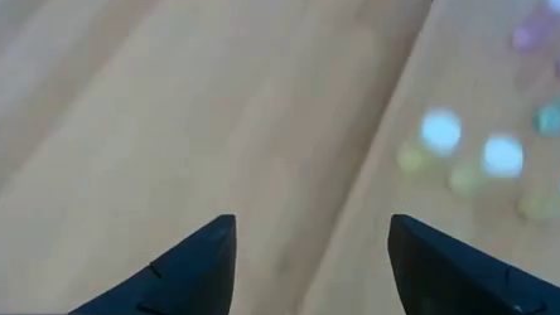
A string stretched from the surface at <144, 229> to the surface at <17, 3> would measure 27.6 cm.
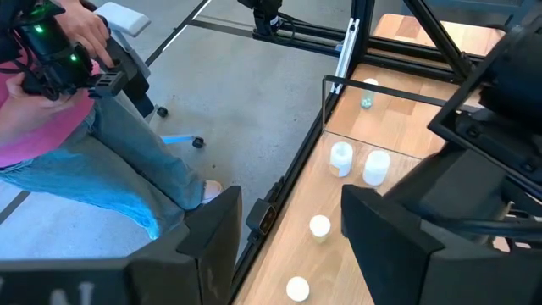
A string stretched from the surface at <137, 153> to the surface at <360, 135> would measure 73.7 cm.
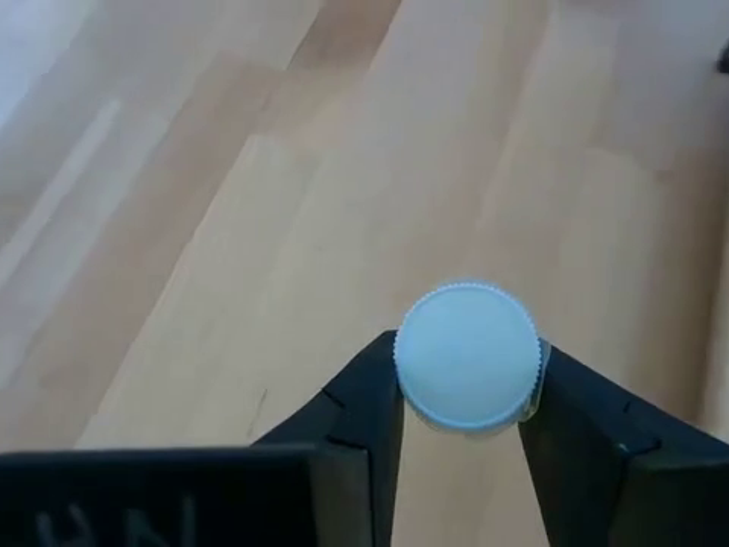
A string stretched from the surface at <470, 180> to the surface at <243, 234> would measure 12.7 cm.
